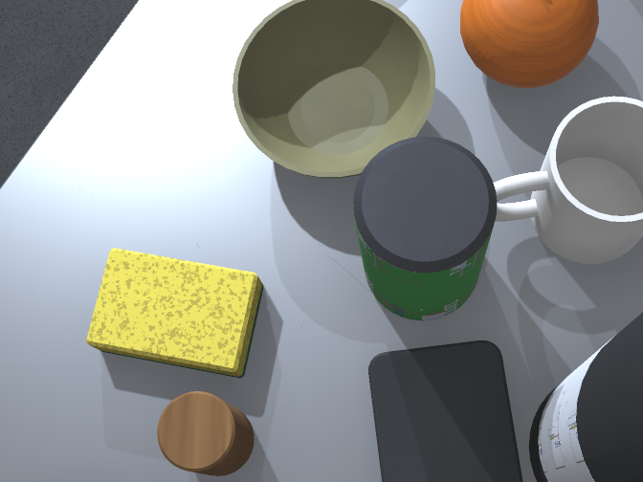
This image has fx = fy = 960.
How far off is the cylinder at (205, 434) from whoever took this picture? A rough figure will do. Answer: 477 mm.
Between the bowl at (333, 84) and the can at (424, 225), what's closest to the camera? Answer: The can.
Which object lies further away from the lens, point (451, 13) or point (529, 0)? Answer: Point (451, 13).
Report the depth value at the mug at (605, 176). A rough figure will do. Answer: 557 mm.
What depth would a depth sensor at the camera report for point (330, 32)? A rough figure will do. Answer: 584 mm.
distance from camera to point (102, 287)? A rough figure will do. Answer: 543 mm.
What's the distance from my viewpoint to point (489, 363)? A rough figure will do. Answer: 530 mm.
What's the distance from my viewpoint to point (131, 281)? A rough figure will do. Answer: 542 mm.
